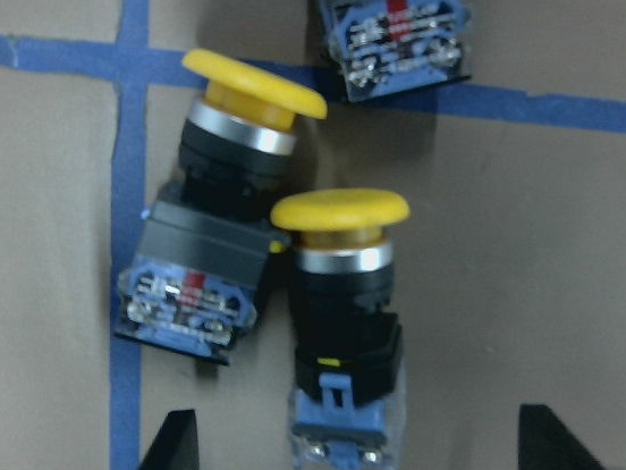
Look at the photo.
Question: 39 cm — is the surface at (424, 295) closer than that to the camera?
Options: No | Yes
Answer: Yes

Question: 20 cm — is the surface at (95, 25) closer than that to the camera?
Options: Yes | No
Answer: Yes

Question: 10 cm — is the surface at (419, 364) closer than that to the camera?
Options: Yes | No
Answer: No

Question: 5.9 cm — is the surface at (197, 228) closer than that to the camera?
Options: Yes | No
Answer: No

